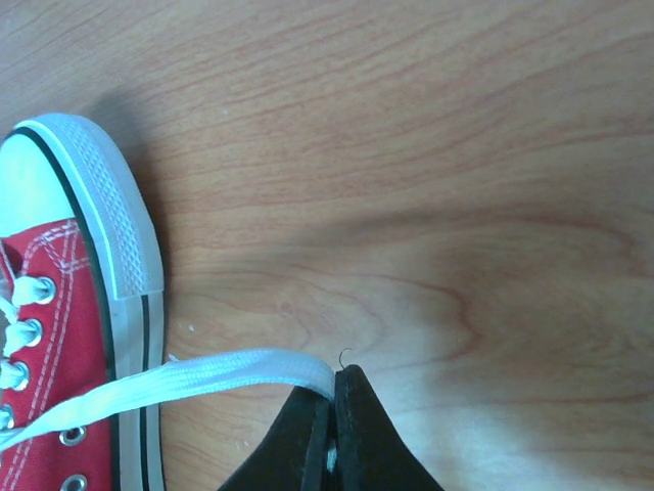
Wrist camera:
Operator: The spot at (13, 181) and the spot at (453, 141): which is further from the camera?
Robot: the spot at (13, 181)
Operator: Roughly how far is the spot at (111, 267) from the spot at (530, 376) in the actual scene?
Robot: 0.15 m
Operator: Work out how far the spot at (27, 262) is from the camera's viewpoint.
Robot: 0.15 m
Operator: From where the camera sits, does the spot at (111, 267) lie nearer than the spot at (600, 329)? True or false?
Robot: false
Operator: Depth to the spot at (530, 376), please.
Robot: 0.11 m
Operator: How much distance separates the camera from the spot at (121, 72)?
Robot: 0.20 m
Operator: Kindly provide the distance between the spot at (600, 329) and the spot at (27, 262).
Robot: 0.19 m
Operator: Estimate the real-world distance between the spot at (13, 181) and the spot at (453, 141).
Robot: 0.17 m
